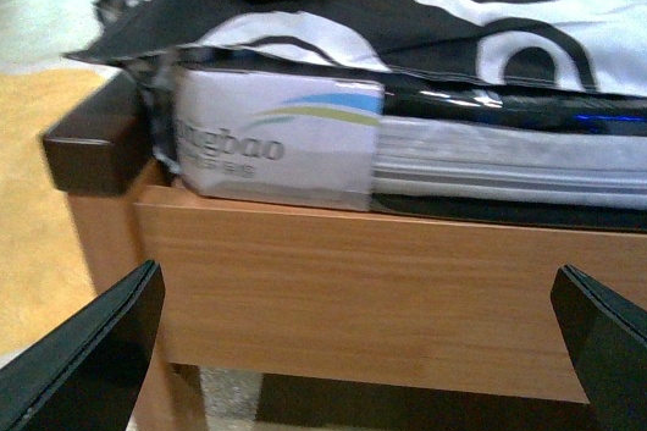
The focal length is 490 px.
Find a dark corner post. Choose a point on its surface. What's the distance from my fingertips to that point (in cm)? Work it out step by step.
Where the fingertips would meet: at (354, 283), depth ~ 10.2 cm
Dark corner post: at (100, 142), depth ~ 25.1 cm
Forward = object depth - fingertip depth = 25.1 - 10.2 = 14.9 cm
Right of the fingertips ~ -11.8 cm
Down from the fingertips ~ -4.1 cm
Total distance = sqrt(forward**2 + right**2 + down**2) = sqrt(14.9**2 + (-11.8)**2 + (-4.1)**2) = 19.4 cm
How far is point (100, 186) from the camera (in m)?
0.265
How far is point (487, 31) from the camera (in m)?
0.266
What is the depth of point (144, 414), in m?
0.379
